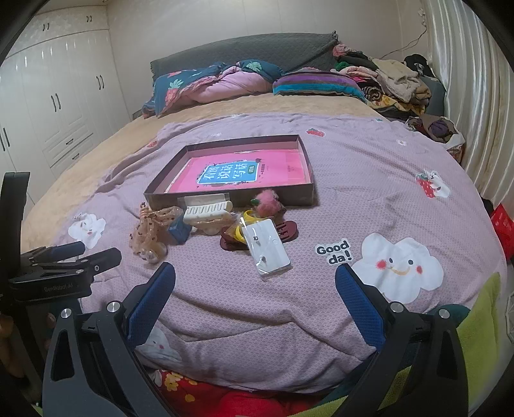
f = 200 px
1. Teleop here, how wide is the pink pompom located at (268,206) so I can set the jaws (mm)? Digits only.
36
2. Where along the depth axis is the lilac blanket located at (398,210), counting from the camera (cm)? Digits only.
26.9
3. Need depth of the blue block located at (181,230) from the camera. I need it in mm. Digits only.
282
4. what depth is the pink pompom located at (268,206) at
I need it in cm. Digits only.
27.3
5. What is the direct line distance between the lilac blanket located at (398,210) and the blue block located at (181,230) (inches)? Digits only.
14.0
